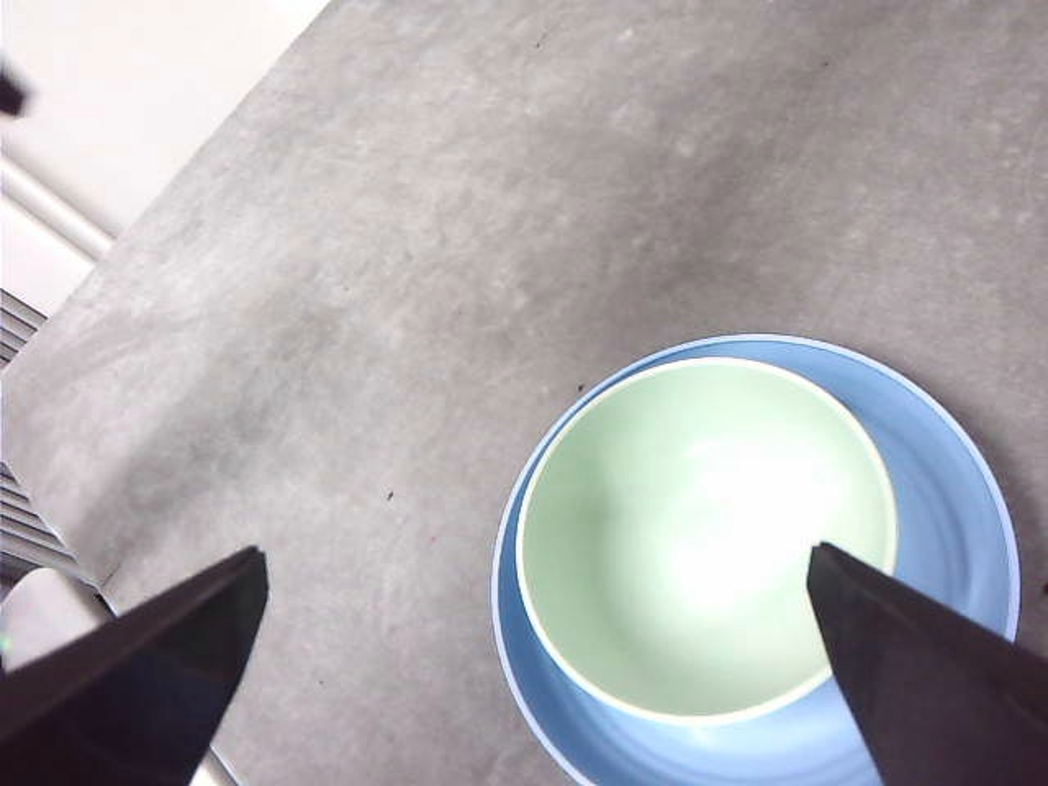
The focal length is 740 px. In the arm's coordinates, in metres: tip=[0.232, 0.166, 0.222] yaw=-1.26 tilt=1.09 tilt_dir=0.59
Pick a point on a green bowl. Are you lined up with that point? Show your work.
Green bowl: pixel (704, 533)
Spot straight below the gripper: (791, 776)
Error right in the picture ≈ -0.017 m
Error up in the picture ≈ 0.095 m
Picture right, in the arm's axes = (cos(yaw), sin(yaw)) = (cos(-1.26), sin(-1.26)) = (0.306, -0.952)
Picture up, in the arm's axes = (-sin(yaw), cos(yaw)) = (0.952, 0.306)
Move = error right · picture right + error up · picture up = -0.017 · (0.306, -0.952) + 0.095 · (0.952, 0.306) = (0.085, 0.045) m
New position = tip + move = (0.232, 0.166) + (0.085, 0.045) = (0.317, 0.211) m
Distance to move = √(0.085² + 0.045²) = 0.096 m
Lined up (within 0.02 m)? 0.096 ≥ 0.02, so no
